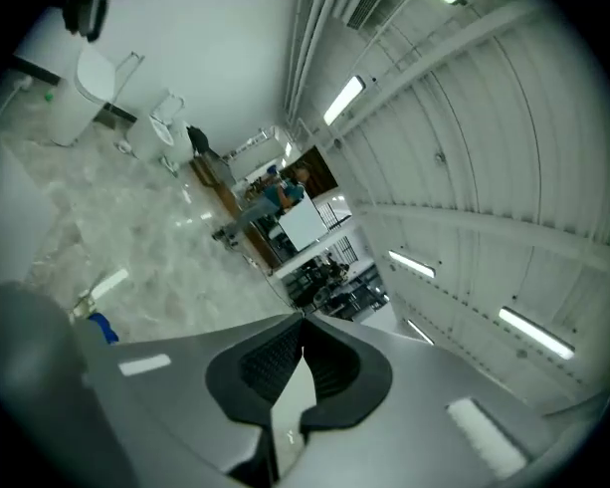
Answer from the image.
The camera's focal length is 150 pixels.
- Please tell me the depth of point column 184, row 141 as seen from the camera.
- The camera is 1.49 metres from point column 184, row 141.
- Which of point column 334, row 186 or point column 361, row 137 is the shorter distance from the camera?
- Point column 361, row 137 is the nearer one.
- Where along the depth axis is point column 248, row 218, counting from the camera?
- Looks like 2.17 metres.
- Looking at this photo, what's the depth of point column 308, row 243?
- The depth is 3.37 metres.
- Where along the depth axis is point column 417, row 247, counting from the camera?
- I'd estimate 2.55 metres.
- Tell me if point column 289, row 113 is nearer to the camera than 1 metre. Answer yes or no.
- No.
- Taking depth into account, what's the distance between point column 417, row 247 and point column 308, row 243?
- Close to 2.27 metres.
